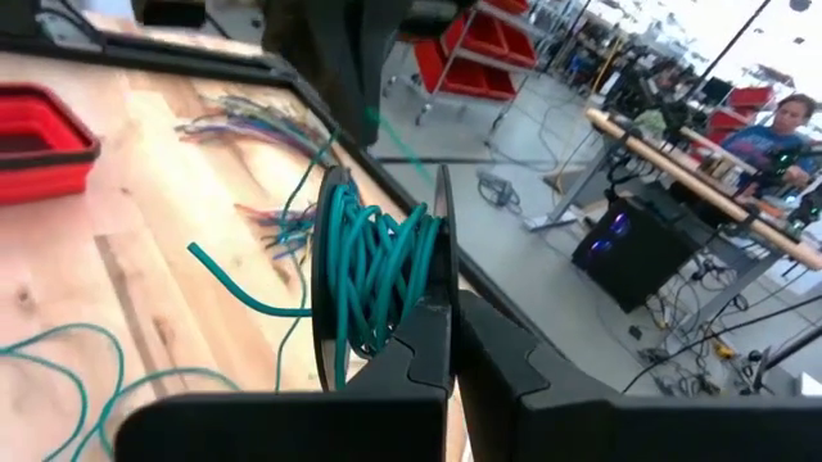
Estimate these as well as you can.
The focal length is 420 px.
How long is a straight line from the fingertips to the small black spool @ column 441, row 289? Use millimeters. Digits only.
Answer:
8
